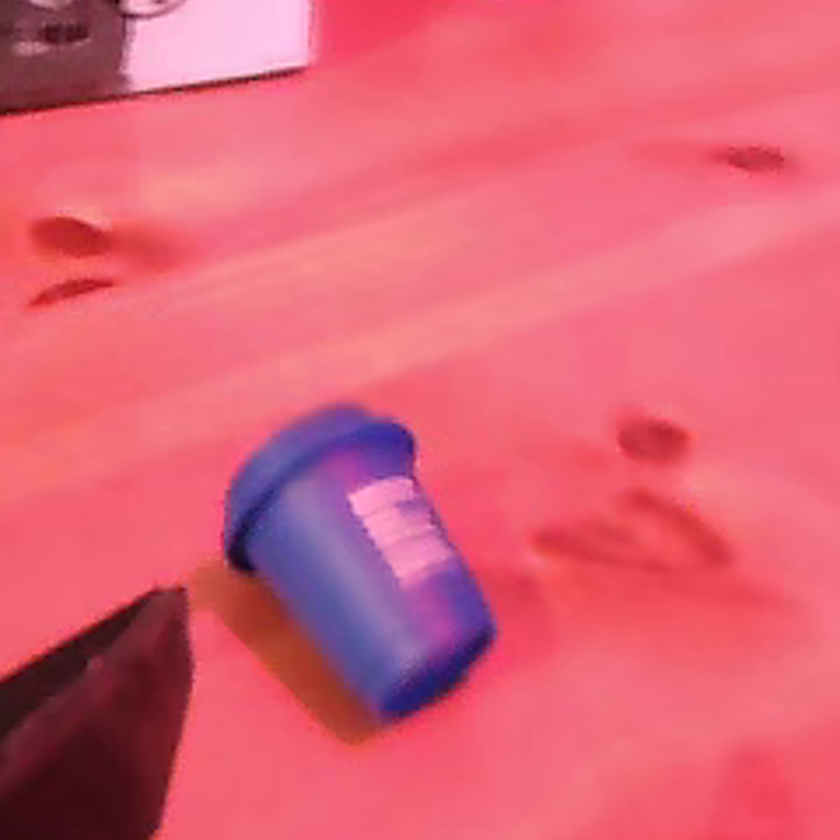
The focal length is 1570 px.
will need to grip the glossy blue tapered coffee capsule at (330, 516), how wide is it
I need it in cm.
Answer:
2.7 cm
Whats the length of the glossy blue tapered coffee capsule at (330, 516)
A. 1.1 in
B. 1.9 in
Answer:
B.
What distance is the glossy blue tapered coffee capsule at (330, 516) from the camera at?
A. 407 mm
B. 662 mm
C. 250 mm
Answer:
C.
